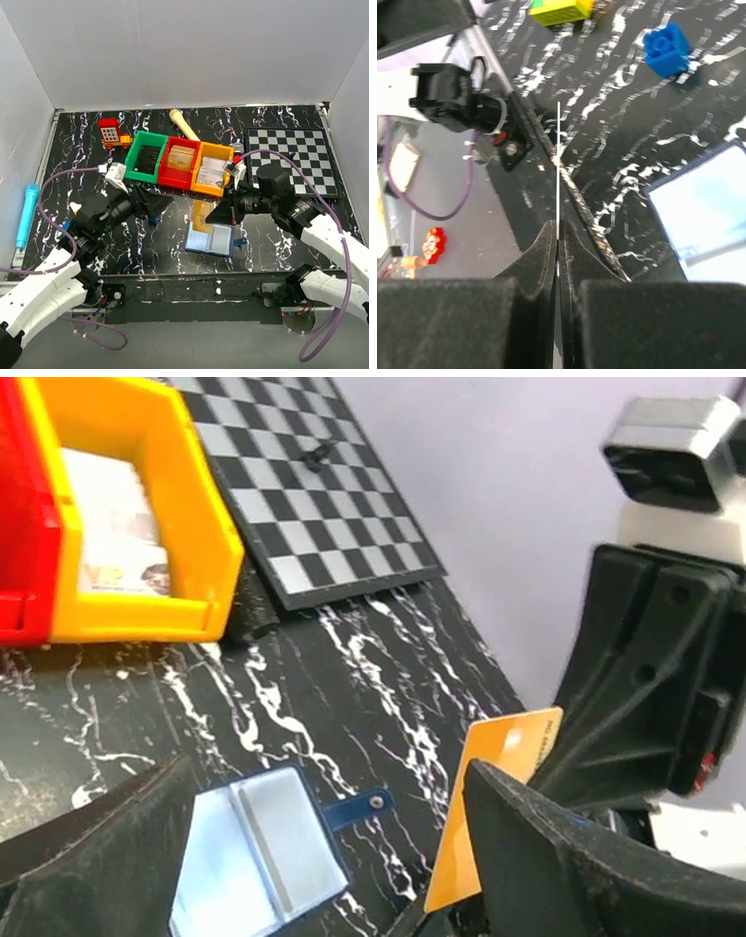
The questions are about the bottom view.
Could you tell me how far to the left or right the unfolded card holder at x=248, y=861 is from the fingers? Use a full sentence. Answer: The sideways correction needed to align the end effector with the unfolded card holder at x=248, y=861 is 5.3 cm to the left.
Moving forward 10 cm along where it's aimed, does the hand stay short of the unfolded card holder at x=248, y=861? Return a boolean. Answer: False
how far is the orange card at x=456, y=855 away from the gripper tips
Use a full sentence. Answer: The separation between the fingertips and the orange card at x=456, y=855 measures 10.7 cm.
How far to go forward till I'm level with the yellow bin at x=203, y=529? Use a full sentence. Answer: The forward distance from the fingertips along the gripper's pointing direction to the yellow bin at x=203, y=529 is 26.6 cm.
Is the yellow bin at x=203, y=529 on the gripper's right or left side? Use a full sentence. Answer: Relative to the gripper, the yellow bin at x=203, y=529 is on the left.
